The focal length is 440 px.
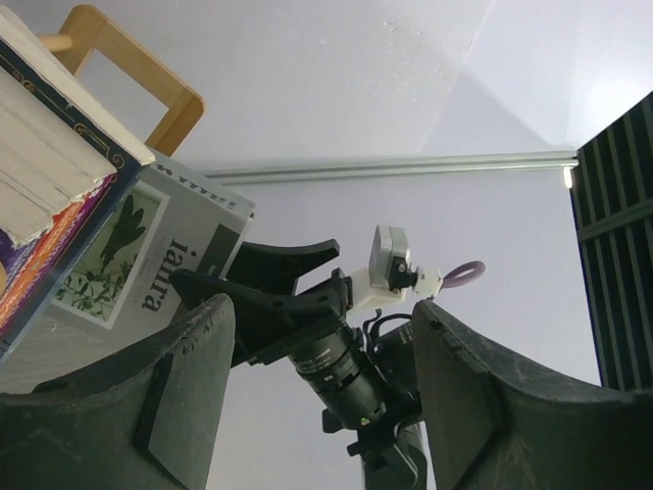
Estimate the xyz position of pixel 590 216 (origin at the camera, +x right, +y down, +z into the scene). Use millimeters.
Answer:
(1736, -185, 2874)

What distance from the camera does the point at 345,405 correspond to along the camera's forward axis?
0.37 m

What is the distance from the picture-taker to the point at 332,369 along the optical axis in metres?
0.36

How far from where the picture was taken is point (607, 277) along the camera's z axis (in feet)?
9.00

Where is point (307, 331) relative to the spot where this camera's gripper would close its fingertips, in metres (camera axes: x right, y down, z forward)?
(-0.011, 0.042, 0.162)

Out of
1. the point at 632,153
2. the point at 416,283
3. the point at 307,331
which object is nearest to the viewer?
the point at 307,331

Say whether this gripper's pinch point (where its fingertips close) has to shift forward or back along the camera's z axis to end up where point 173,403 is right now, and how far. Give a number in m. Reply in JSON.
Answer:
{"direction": "back", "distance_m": 0.061}

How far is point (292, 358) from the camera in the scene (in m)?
0.36

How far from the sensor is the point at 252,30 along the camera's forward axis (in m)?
0.54

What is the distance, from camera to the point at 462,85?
2.288 feet

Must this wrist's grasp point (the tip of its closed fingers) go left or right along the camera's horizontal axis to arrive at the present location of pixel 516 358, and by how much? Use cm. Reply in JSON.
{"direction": "right", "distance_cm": 4.0}

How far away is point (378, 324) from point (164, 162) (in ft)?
0.73

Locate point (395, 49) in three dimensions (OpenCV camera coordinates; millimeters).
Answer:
(94, -266, 599)

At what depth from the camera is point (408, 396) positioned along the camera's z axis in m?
0.38

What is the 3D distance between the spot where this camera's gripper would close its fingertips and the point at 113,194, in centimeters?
15.5

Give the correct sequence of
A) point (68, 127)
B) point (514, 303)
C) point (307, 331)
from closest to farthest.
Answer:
1. point (68, 127)
2. point (307, 331)
3. point (514, 303)

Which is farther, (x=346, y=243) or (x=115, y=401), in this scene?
(x=346, y=243)

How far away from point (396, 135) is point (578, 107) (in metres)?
0.33

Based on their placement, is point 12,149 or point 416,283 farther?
point 416,283

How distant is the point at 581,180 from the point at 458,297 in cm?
252.6

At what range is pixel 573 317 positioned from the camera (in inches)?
37.16

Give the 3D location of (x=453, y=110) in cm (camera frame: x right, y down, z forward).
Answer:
(22.3, -23.5, 77.2)

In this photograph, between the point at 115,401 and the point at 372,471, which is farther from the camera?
the point at 372,471

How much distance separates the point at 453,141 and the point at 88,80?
2.149 ft

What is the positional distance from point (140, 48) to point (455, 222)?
737 mm

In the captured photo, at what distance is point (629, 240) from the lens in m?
2.53

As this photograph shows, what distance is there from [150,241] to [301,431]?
671 mm
